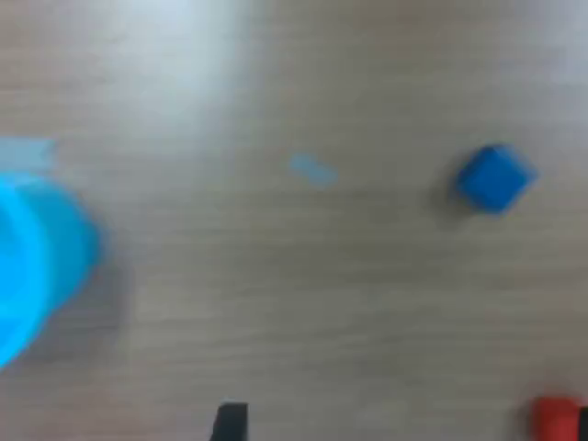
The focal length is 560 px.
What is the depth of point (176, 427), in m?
0.335
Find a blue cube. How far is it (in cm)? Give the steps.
Location: (494, 176)
Opposite edges: (472, 202), (515, 155)
Span in pixels = √((515 − 472)² + (202 − 155)²) = 64 px
Physical span ≈ 3.2 cm
Distance from the camera = focal length × physical span ÷ span in pixels = 560 × 3.2 ÷ 64 = 28.0 cm
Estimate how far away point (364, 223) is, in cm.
31.6
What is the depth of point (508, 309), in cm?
32.3
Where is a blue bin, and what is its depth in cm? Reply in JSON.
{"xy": [50, 250], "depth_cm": 24.8}
